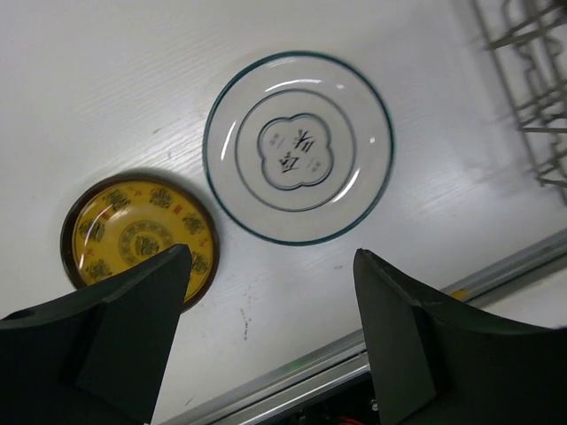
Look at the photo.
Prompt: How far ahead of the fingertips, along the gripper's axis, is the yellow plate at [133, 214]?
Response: 13.4 centimetres.

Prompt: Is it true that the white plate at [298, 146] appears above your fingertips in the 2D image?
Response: Yes.

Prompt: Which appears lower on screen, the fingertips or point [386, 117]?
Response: The fingertips.

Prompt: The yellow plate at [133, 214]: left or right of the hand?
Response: Left.

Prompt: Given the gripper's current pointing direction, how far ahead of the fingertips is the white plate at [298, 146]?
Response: 18.3 centimetres.

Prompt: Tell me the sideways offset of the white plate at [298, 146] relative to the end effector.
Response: 1.9 centimetres to the right.

